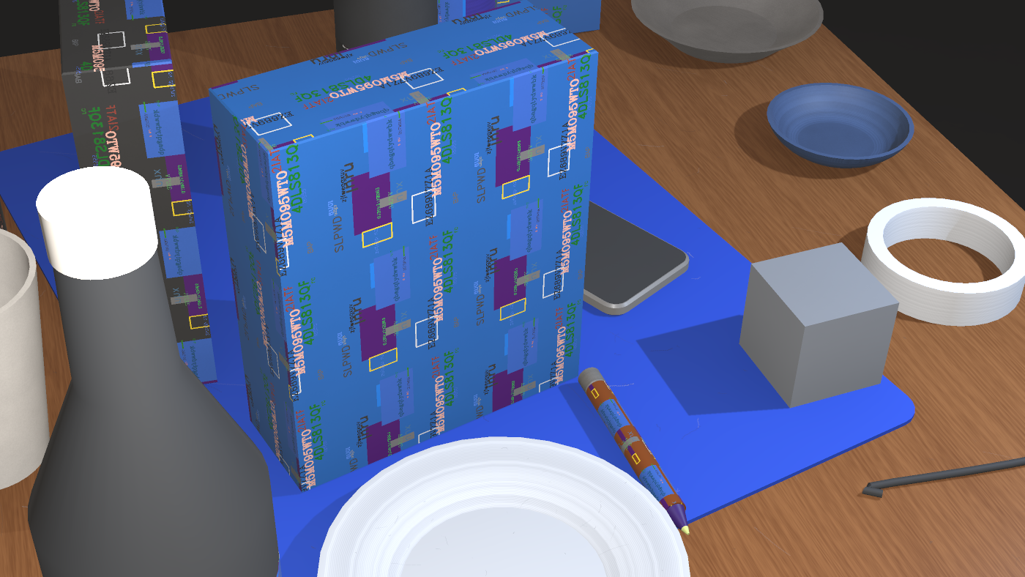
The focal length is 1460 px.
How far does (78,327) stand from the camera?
40.8cm

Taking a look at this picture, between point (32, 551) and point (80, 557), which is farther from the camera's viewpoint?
point (32, 551)

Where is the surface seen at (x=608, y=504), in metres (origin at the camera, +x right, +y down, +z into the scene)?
(0.046, 0.104, 0.701)

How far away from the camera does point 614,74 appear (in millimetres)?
1054

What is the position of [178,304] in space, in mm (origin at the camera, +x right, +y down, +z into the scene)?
(-170, 8, 743)

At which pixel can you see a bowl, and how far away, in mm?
(840,124), 998 mm

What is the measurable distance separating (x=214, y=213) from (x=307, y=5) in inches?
69.56

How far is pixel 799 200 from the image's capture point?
932 mm

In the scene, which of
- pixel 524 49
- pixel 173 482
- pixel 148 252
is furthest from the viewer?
pixel 524 49

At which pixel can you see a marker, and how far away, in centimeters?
(633, 446), 73.2 centimeters

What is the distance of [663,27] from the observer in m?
1.09

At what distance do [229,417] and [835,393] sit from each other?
16.25 inches

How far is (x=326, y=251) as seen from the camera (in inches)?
25.28

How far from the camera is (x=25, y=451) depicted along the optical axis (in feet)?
2.35

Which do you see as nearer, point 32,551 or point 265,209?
point 265,209

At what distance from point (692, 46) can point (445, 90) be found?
17.31 inches

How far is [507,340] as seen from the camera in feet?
2.43

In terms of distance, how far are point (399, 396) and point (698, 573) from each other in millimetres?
168

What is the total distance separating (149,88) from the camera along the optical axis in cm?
66.6
